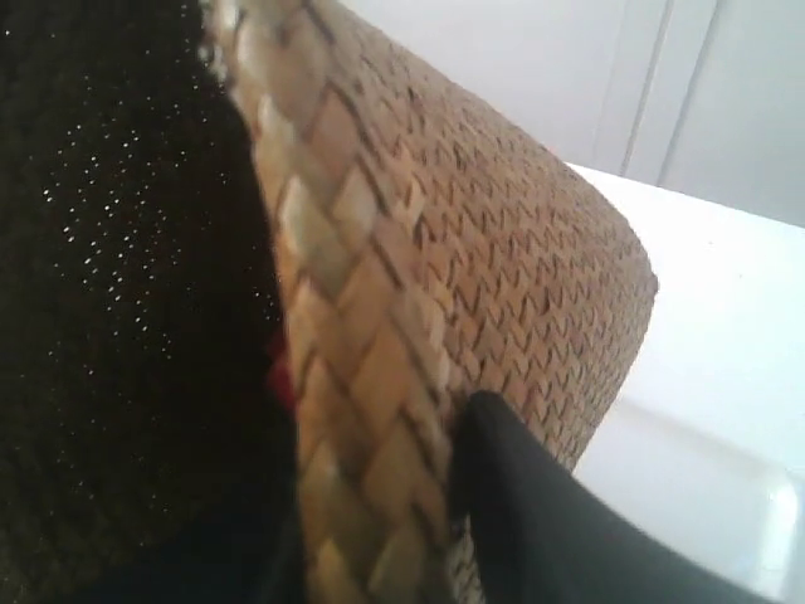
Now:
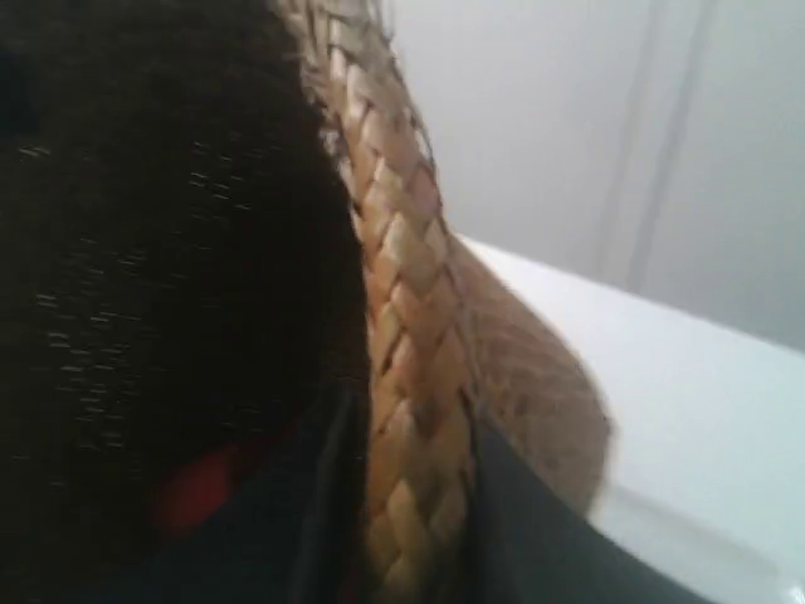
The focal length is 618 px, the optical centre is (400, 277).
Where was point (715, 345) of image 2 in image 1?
[744, 228]
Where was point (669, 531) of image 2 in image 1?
[671, 439]
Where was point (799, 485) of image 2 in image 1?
out of view
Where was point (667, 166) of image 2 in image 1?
[694, 19]
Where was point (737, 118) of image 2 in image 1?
out of view
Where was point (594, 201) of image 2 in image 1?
[608, 68]
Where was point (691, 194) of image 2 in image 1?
[723, 53]
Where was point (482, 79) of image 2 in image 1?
out of view
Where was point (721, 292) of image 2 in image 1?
[755, 168]
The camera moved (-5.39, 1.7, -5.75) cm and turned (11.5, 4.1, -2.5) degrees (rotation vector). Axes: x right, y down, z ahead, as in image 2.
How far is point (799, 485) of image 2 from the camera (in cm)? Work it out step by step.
Match in image 1: out of view, so can't triangulate
Estimated depth ≈ 54.0 cm
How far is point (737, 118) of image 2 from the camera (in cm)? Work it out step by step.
Match in image 1: out of view, so can't triangulate
Estimated depth ≈ 56.1 cm
